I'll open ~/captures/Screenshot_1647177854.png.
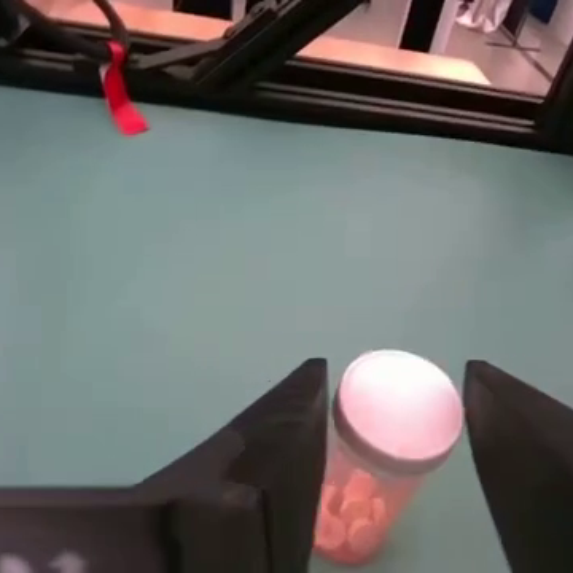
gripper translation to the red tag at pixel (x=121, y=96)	Left by 0.132 m / up by 0.060 m / forward by 0.193 m.
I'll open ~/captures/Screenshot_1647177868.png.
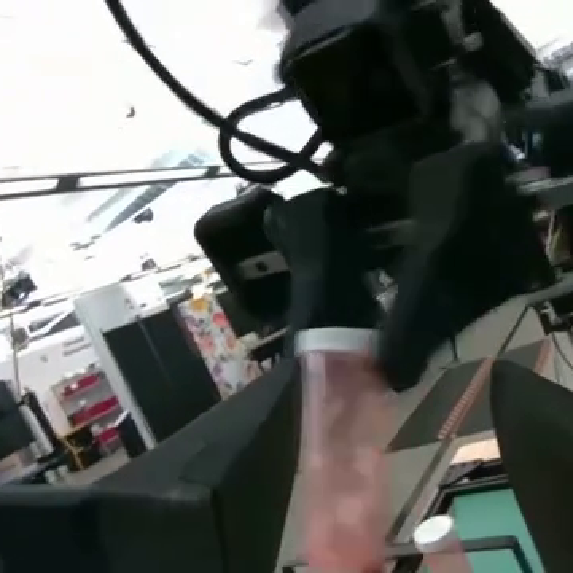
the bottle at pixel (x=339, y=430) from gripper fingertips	0.028 m.
